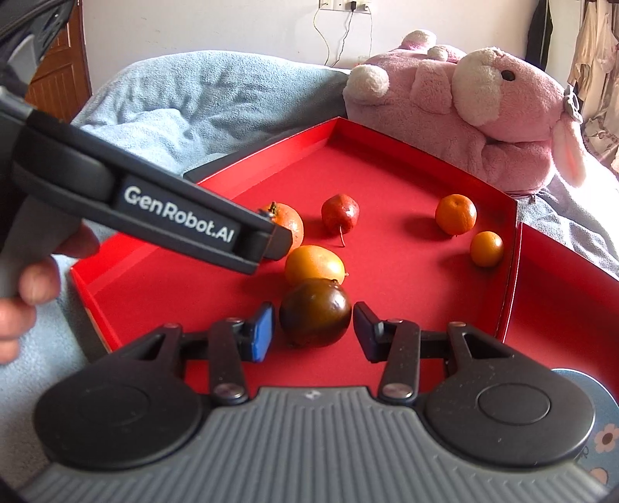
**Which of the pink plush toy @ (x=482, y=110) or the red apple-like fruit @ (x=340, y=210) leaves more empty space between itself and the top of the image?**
the red apple-like fruit

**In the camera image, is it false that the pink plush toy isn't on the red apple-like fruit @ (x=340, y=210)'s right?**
yes

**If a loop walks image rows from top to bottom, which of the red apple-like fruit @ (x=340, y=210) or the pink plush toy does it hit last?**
the red apple-like fruit

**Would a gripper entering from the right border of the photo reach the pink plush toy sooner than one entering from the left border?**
yes

